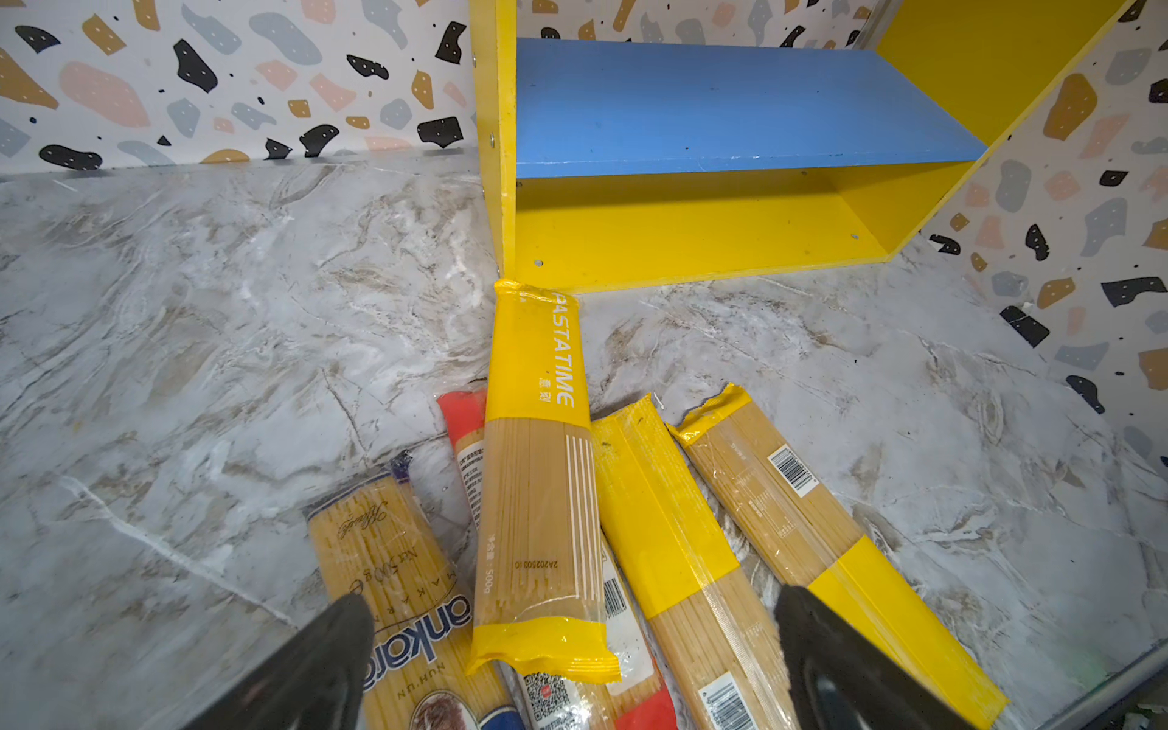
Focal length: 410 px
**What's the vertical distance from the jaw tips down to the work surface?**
Approx. 22.6 centimeters

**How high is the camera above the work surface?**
Approx. 33.2 centimeters

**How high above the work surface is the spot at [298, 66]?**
Approx. 7.7 centimeters

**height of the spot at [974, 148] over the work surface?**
Approx. 14.3 centimeters

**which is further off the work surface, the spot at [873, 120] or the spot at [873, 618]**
The spot at [873, 120]

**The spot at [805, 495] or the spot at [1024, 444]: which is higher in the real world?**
The spot at [805, 495]

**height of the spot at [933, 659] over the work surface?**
Approx. 2.6 centimeters

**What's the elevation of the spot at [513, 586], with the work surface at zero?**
Approx. 5.9 centimeters

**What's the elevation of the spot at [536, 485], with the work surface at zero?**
Approx. 5.2 centimeters

